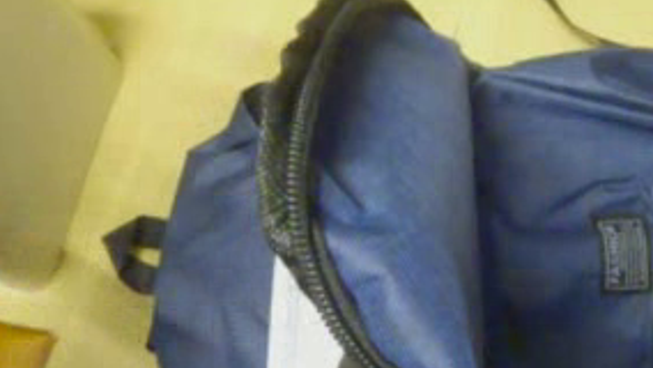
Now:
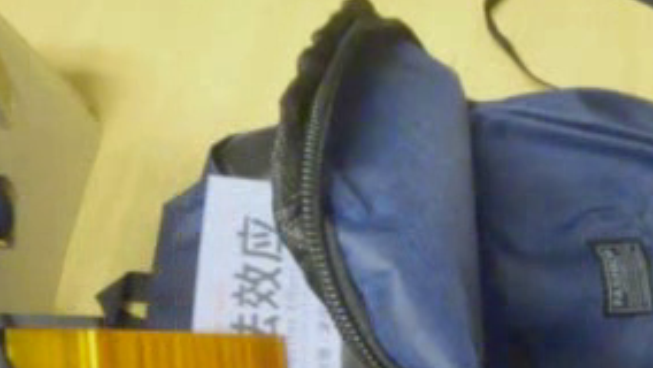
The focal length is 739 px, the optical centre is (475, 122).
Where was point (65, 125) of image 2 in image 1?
[86, 65]
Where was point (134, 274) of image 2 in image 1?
[147, 219]
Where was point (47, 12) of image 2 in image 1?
out of view
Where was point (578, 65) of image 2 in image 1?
[619, 14]
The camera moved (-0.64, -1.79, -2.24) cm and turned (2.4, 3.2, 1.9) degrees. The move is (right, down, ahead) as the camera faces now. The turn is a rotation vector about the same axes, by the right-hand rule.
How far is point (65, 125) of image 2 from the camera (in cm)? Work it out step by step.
Match in image 1: (86, 65)
Lens distortion: too large to triangulate
Estimated depth ≈ 50.4 cm
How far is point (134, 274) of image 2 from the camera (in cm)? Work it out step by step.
Match in image 1: (147, 219)
Lens distortion: too large to triangulate
Estimated depth ≈ 48.3 cm
